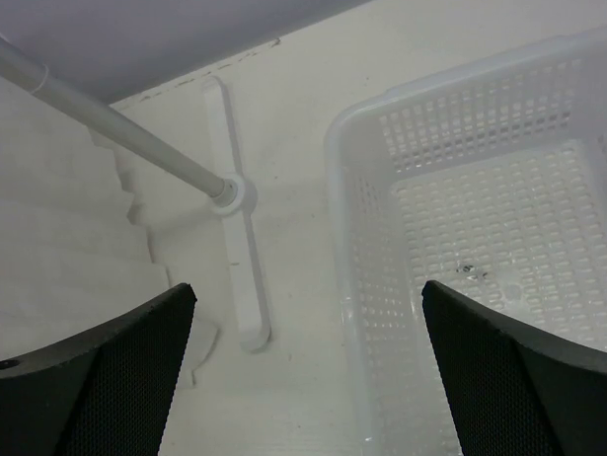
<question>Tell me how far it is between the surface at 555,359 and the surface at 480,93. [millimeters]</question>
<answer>302 mm</answer>
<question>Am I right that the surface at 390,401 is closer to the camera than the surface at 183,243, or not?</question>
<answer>Yes</answer>
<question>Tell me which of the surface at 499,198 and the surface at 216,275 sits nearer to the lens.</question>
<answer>The surface at 499,198</answer>
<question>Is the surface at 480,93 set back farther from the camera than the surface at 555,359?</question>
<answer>Yes</answer>
